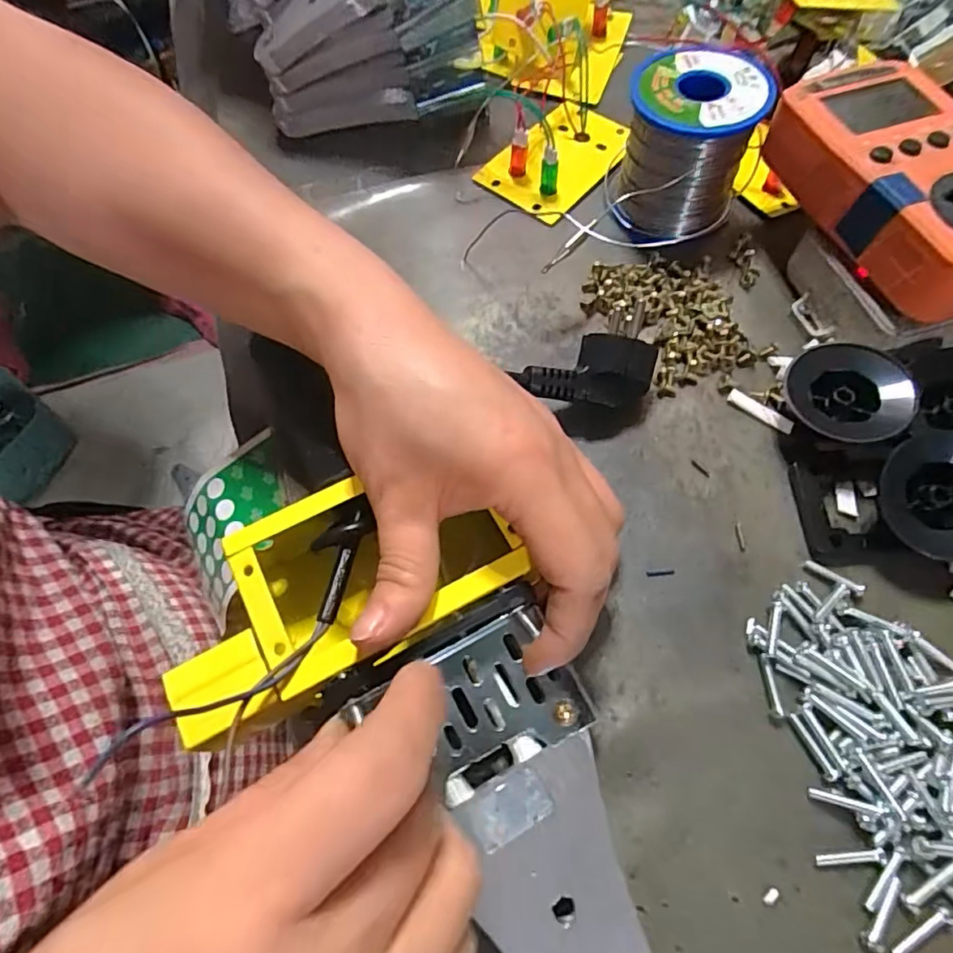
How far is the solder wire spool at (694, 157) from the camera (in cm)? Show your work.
Edges: (686, 45), (686, 241)
True span ~ 10.2 cm
Span in the image = 241 - 45 = 196 px
Focal length ~ 550 px
Depth = focal length * true span / span in the image = 550 * 10.2 / 196 = 28.6 cm
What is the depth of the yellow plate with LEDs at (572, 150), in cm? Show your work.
Edges: (473, 180), (628, 127)
True span ~ 9.6 cm
Span in the image = sqrt((628 - 473)**2 + (180 - 127)**2) = 164 px
Depth = focal length * true span / span in the image = 550 * 9.6 / 164 = 32.2 cm
